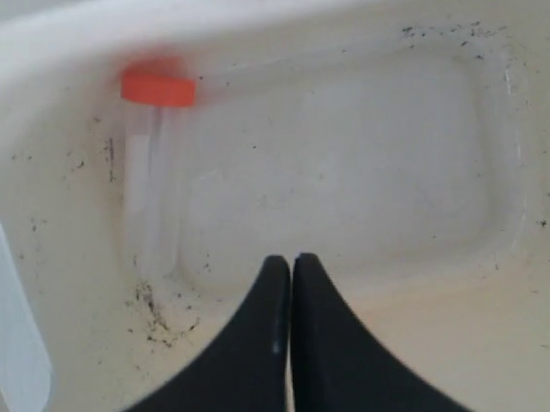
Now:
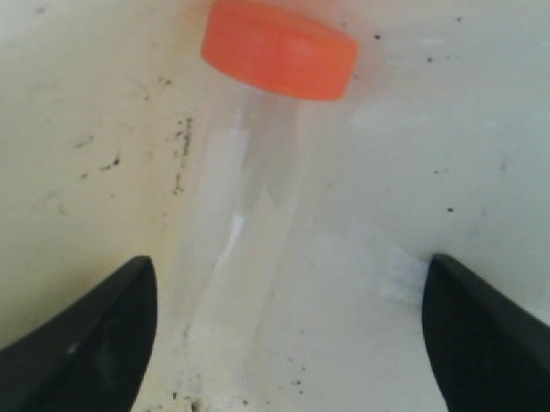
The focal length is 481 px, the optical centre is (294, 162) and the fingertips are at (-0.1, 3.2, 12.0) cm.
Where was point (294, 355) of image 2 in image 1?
[200, 249]
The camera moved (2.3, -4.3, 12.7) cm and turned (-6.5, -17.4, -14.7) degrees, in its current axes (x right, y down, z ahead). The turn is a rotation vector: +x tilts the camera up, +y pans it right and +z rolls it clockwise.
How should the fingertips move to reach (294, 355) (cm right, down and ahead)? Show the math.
In image 1: (200, 249)
Lens distortion: small
Corrected for the turn = (200, 249) rotated by (6.5, 17.4, 14.7) degrees = (335, 185)
Parallax in y = 185 − 355 = -170 px
Pixels from centre = 185 − 162 = 23 px
Depth = (focal length × move down − pixels from centre × move ahead) ÷ parallax = (481 × (-4.3) − 23 × 12.7) ÷ (-170) = (-2068.3 − 292.1) ÷ (-170) = -2360.4 ÷ (-170) = 13.9 cm
Right of the camera = (x − centre x) × depth ÷ focal length = (294 − 294) × 13.9 ÷ 481 = 0.0 cm
Down from the camera = (y − centre y) × depth ÷ focal length = (355 − 162) × 13.9 ÷ 481 = 5.6 cm
From the fingertips = (right, down, depth) − fingertips = (0.0, 5.6, 13.9) − (-0.1, 3.2, 12.0) = (0.1, 2.4, 1.9) cm
Between the fingers? no
